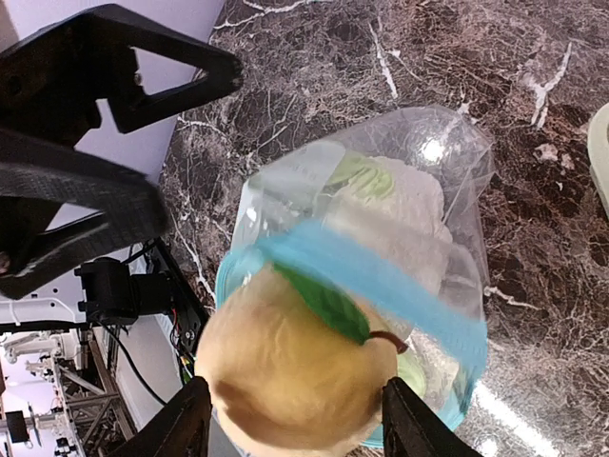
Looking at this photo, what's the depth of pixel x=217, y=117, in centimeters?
40.9 centimeters
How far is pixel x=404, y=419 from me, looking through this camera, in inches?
2.8 inches
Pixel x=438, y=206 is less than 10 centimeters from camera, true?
no
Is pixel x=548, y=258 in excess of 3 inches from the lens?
yes
